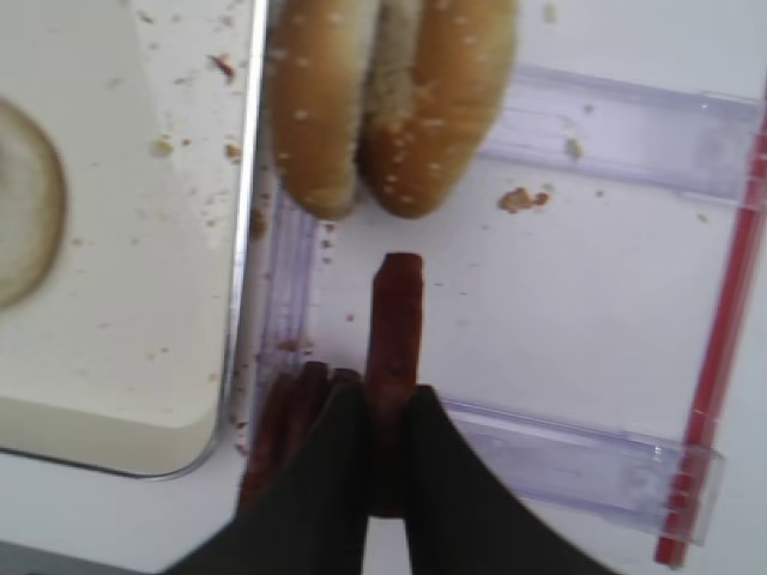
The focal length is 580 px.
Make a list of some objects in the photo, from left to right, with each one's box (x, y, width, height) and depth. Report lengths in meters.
- white tray: [0, 0, 237, 476], 0.237 m
- clear plastic tray: [258, 67, 507, 477], 0.226 m
- hot dog bun: [267, 0, 113, 219], 0.128 m
- hot dog bun: [360, 0, 158, 218], 0.149 m
- red stick: [656, 117, 111, 451], 0.231 m

